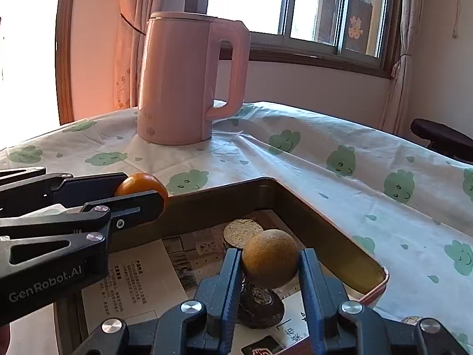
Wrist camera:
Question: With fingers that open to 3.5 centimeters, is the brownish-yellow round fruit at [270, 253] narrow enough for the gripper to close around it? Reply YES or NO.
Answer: YES

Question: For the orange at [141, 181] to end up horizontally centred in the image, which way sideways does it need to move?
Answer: right

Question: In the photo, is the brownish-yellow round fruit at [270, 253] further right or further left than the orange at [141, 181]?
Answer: right

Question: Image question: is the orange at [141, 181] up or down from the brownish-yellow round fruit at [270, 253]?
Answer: up

